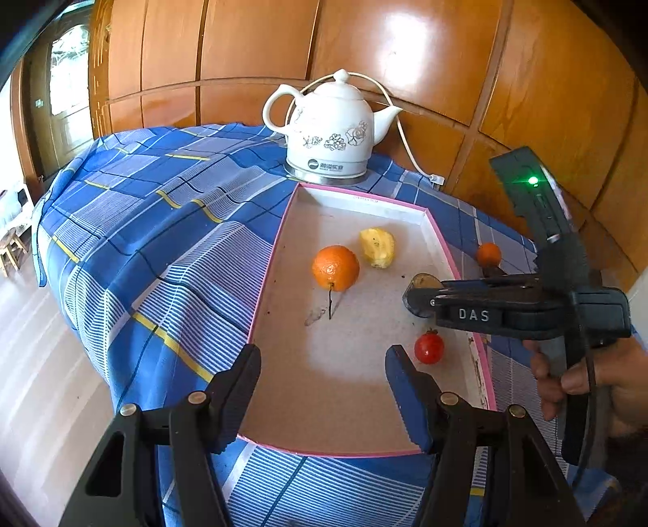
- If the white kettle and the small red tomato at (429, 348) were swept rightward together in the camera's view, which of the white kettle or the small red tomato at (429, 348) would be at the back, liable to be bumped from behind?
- the white kettle
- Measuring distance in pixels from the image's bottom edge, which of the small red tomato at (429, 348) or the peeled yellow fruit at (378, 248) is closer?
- the small red tomato
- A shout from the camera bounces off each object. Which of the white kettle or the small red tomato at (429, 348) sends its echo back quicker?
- the small red tomato
